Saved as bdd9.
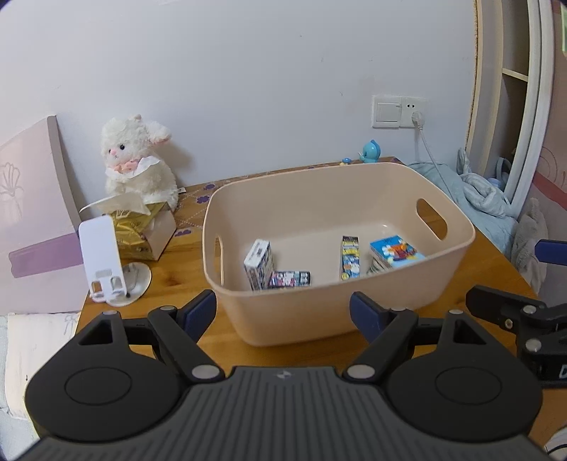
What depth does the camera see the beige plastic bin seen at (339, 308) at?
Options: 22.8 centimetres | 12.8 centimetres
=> 22.8 centimetres
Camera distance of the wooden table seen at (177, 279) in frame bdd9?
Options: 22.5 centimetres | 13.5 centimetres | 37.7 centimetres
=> 37.7 centimetres
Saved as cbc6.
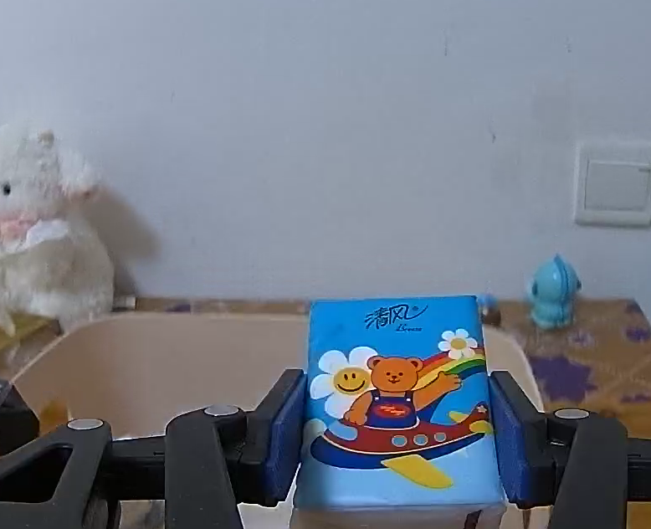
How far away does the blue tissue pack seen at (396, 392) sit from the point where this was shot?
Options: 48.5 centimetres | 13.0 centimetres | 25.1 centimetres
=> 13.0 centimetres
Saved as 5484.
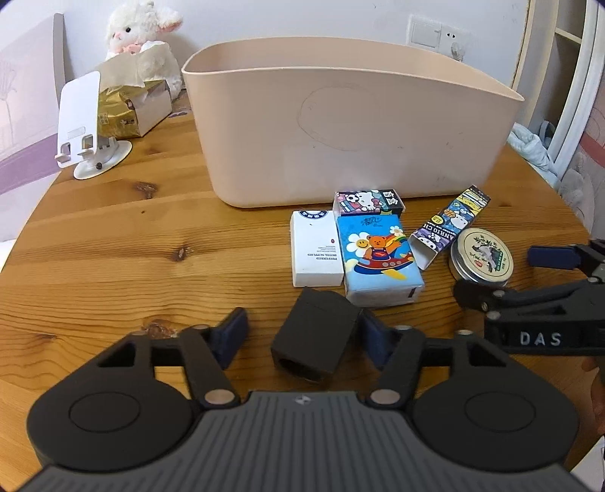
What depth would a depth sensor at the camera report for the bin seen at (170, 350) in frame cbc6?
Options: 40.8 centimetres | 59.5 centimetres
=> 40.8 centimetres
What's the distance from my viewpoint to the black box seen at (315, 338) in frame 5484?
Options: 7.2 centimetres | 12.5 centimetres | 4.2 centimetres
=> 12.5 centimetres
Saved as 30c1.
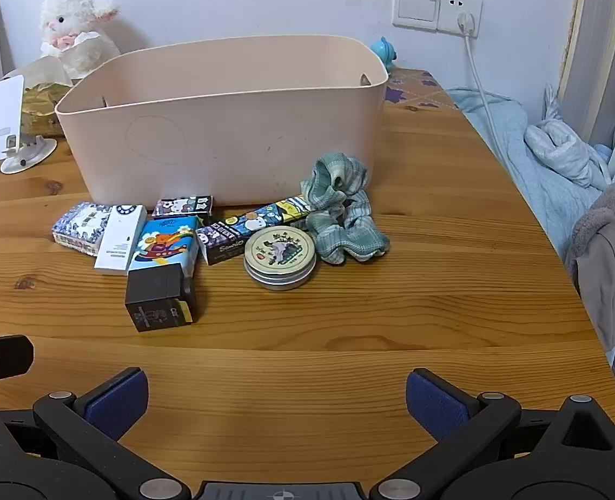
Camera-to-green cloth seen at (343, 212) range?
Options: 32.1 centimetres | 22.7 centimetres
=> 32.1 centimetres
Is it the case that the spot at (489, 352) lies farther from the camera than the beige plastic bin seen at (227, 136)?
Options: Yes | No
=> No
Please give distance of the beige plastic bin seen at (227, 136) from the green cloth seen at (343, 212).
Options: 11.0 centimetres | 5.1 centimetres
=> 11.0 centimetres
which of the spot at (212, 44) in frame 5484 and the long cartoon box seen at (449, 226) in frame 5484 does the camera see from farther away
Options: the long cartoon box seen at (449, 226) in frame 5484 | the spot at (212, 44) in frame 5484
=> the spot at (212, 44) in frame 5484
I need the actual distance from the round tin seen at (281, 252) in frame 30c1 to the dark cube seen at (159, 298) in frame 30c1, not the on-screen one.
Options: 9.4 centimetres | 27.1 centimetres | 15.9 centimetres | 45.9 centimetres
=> 9.4 centimetres
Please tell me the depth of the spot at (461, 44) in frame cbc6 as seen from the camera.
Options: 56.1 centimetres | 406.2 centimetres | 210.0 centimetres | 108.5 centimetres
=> 56.1 centimetres
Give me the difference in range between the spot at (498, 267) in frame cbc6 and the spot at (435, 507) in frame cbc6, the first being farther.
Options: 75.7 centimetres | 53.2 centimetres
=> 53.2 centimetres
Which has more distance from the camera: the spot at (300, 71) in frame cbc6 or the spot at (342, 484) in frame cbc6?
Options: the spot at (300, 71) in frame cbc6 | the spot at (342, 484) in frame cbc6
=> the spot at (300, 71) in frame cbc6
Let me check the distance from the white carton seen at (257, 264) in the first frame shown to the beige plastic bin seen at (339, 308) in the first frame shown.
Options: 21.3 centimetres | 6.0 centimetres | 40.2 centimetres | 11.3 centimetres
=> 11.3 centimetres
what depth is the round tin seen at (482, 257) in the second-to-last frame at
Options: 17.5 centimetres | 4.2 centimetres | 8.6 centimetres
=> 17.5 centimetres
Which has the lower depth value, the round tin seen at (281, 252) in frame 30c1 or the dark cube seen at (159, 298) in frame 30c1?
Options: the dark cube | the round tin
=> the dark cube
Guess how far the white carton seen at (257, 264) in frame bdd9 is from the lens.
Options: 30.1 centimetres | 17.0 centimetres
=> 30.1 centimetres
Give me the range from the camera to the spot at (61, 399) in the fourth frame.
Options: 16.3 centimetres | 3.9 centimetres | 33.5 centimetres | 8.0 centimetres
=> 8.0 centimetres
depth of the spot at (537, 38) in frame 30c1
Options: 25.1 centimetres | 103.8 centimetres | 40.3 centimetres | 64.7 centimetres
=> 64.7 centimetres
